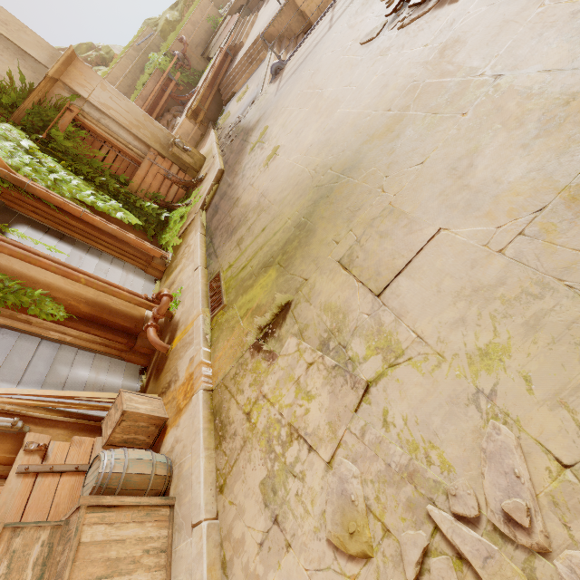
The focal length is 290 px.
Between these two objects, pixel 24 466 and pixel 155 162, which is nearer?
pixel 24 466

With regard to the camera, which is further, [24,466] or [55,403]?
[55,403]

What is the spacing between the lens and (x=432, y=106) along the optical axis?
343 centimetres

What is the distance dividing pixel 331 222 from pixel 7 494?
4877 millimetres

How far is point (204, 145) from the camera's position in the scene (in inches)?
483

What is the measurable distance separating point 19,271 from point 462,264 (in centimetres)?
642

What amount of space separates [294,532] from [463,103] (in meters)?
4.43

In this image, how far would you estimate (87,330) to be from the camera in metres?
5.28

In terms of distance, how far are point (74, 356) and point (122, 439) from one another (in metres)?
1.97

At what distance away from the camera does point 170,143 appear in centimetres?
994

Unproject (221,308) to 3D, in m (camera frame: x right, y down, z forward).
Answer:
(-1.17, 0.32, 4.97)

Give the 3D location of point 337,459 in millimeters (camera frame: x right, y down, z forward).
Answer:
(387, 1374, 2357)

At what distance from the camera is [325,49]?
7.08 metres

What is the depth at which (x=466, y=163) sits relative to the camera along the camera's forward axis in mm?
2750

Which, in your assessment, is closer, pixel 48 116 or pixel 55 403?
pixel 55 403

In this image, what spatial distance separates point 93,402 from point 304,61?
9.37 metres

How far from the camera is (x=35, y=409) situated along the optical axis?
4059 millimetres

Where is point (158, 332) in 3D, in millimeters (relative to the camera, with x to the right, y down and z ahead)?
(-2737, 875, 6020)

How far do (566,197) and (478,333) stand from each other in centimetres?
114

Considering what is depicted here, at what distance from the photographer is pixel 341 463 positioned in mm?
2314

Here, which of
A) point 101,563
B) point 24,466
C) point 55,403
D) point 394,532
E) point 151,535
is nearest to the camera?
point 394,532

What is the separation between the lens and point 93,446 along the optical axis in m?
4.07

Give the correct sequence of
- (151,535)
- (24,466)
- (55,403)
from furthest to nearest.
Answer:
(55,403)
(24,466)
(151,535)
